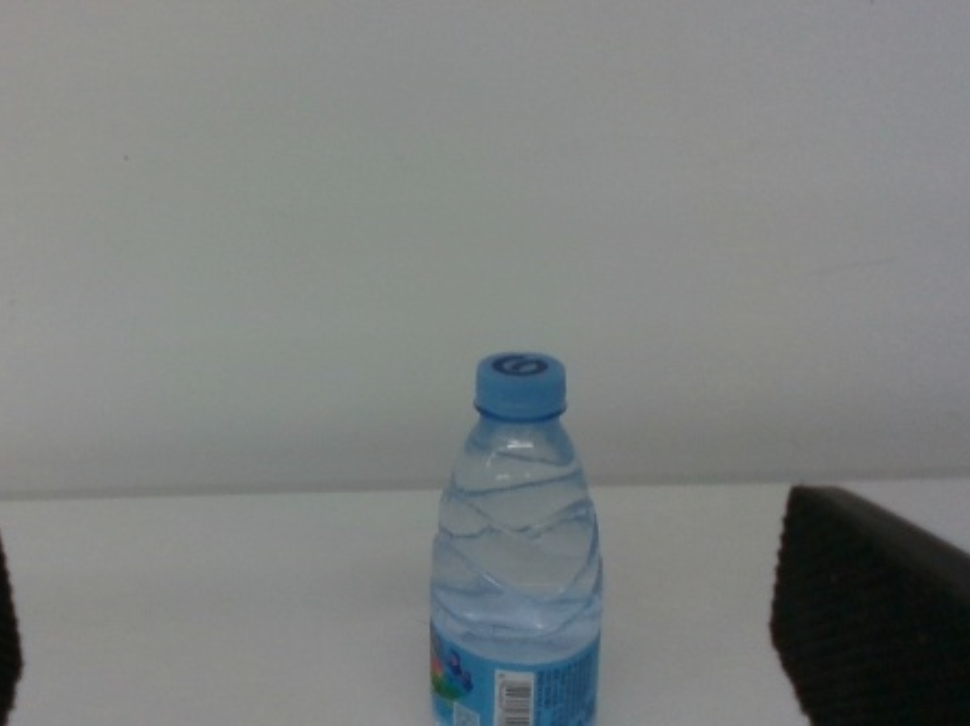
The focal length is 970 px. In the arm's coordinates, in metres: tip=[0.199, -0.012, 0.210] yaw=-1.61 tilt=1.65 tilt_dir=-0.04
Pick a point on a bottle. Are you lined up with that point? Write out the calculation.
Bottle: pixel (517, 543)
Where the gripper would land, going straight down: below the picture
Gap right in the picture ~ 0.046 m
Gap up in the picture ~ 0.196 m
Picture right, in the arm's axes = (cos(yaw), sin(yaw)) = (cos(-1.61), sin(-1.61)) = (-0.039, -0.999)
Picture up, in the arm's axes = (-sin(yaw), cos(yaw)) = (0.999, -0.039)
Move = gap right * picture right + gap up * picture up = 0.046 * (-0.039, -0.999) + 0.196 * (0.999, -0.039) = (0.194, -0.054) m
Target = tip + move = (0.199, -0.012) + (0.194, -0.054) = (0.393, -0.066) m
Length of the move = sqrt(0.194**2 + (-0.054)**2) = 0.201 m
Lined up (within 0.02 m)? 0.201 >= 0.02, so no
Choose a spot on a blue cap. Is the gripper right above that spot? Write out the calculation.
Blue cap: pixel (521, 379)
Where the gripper would land, going straight down: below the picture
Gap right in the picture ~ 0.046 m
Gap up in the picture ~ 0.201 m
Picture right, in the arm's axes = (cos(yaw), sin(yaw)) = (cos(-1.61), sin(-1.61)) = (-0.039, -0.999)
Picture up, in the arm's axes = (-sin(yaw), cos(yaw)) = (0.999, -0.039)
Move = gap right * picture right + gap up * picture up = 0.046 * (-0.039, -0.999) + 0.201 * (0.999, -0.039) = (0.199, -0.054) m
Target = tip + move = (0.199, -0.012) + (0.199, -0.054) = (0.398, -0.066) m
Length of the move = sqrt(0.199**2 + (-0.054)**2) = 0.206 m
Lined up (within 0.02 m)? 0.206 >= 0.02, so no
